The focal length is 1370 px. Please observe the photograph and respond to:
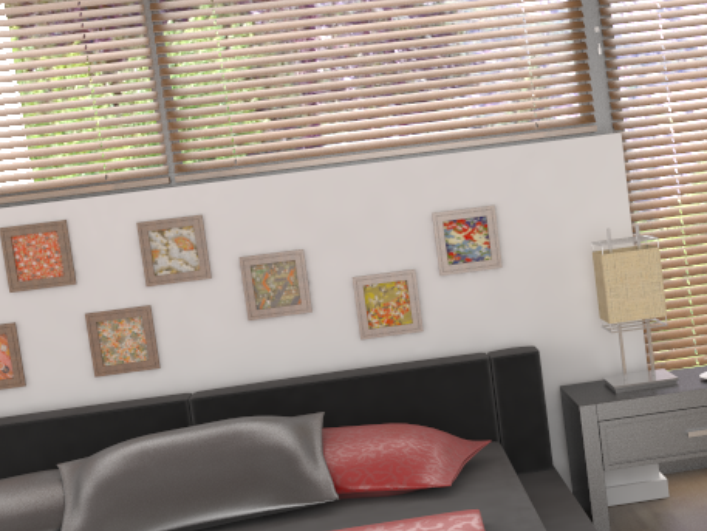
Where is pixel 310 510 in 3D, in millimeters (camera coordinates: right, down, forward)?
(-113, 646, 3642)

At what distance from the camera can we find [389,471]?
143 inches

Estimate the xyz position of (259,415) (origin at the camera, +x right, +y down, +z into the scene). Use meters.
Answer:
(-0.28, 0.46, 4.21)

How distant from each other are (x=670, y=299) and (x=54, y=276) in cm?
204

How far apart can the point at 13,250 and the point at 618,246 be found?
188cm

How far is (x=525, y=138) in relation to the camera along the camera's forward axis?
4.60m

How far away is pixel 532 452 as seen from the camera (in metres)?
4.21

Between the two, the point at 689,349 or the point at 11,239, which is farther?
the point at 689,349

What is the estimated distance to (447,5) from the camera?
4600mm

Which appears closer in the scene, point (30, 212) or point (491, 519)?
point (491, 519)

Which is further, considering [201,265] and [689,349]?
[689,349]

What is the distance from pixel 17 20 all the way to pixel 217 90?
2.17ft

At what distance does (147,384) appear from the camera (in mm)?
4395

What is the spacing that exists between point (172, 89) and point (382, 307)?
3.40 feet

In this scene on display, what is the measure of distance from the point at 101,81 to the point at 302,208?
812 mm

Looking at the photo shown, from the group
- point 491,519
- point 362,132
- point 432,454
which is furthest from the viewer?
point 362,132

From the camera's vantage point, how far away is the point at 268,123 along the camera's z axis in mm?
4628

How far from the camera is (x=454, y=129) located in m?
4.68

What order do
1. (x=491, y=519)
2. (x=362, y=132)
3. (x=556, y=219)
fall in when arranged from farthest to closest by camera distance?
(x=362, y=132) → (x=556, y=219) → (x=491, y=519)

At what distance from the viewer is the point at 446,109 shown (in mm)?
4675

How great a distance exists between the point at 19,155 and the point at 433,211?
1367 mm

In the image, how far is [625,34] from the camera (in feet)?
15.3

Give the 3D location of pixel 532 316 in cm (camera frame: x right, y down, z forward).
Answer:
(57, 16, 437)
